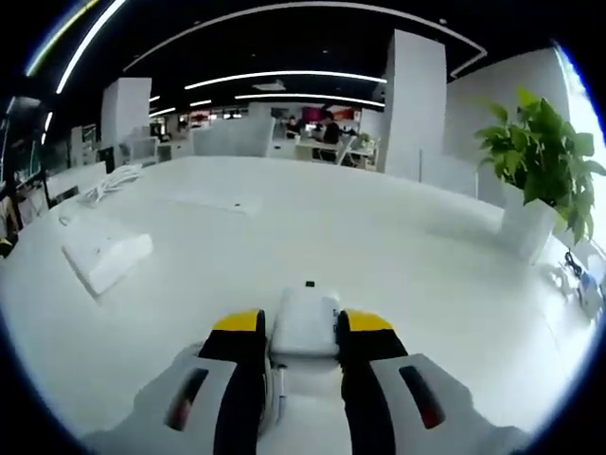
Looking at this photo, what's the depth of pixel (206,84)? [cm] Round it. 368
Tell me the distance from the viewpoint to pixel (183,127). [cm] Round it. 398
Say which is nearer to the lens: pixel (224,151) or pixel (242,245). pixel (242,245)
